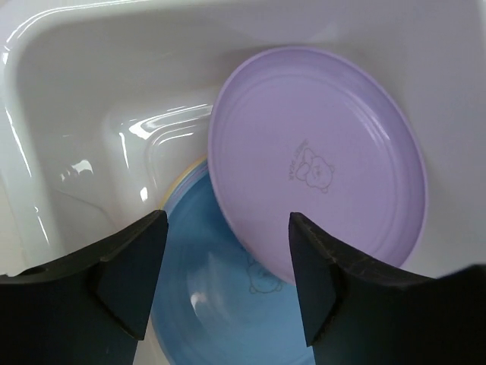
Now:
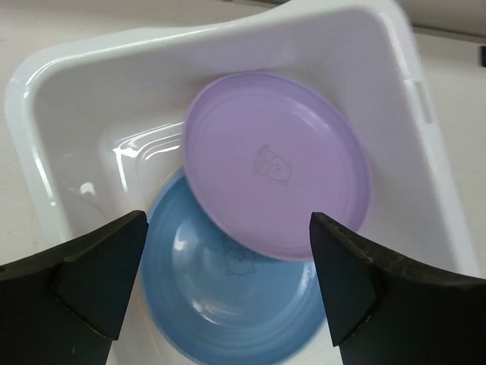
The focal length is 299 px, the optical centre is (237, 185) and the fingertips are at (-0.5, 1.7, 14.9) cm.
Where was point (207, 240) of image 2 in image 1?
[228, 249]
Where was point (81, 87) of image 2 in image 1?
[84, 52]
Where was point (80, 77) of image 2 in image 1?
[84, 39]
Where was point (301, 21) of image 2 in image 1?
out of view
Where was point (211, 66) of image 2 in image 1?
[251, 36]
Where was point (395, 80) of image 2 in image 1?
out of view
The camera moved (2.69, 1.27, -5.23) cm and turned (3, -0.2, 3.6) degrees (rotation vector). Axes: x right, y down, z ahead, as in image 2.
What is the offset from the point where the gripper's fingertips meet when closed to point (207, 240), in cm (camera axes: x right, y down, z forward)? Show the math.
Same point in image 1: (228, 249)
Lens distortion: small
Corrected for the turn = (228, 249) rotated by (-3, 0.2, -3.6) degrees = (234, 266)
Shift in x = 234 - 207 = 27 px
Pixels from centre = 234 - 237 = -3 px
Depth = (focal length * move right - pixels from centre * move ahead) / shift = (299 * 2.69 - (-3) * (-5.23)) / 27 = (804.31 - 15.69) / 27 = 788.62 / 27 = 29.2 cm
Right of the camera = (x - centre x) * depth / focal length = (207 - 237) * 29.2 / 299 = -2.9 cm
Down from the camera = (y - centre y) * depth / focal length = (240 - 185) * 29.2 / 299 = 5.4 cm
From the fingertips = (right, down, depth) - fingertips = (-2.9, 5.4, 29.2) - (-0.5, 1.7, 14.9) = (-2.4, 3.7, 14.3) cm
Between the fingers? no
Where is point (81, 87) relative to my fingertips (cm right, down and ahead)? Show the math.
Same point in image 1: (84, 52)
Lens distortion: small
Corrected for the turn = (84, 52) rotated by (-3, 0.2, -3.6) degrees = (81, 80)
Shift in y = 80 - 87 = -7 px, too small to triangulate
Depth: about 23.9 cm
Right of the camera = (x - centre x) * depth / focal length = (81 - 237) * 23.9 / 299 = -12.5 cm
Down from the camera = (y - centre y) * depth / focal length = (87 - 185) * 23.9 / 299 = -7.8 cm
From the fingertips = (right, down, depth) - fingertips = (-12.5, -7.8, 23.9) - (-0.5, 1.7, 14.9) = (-12.0, -9.5, 9.0) cm
Between the fingers? no
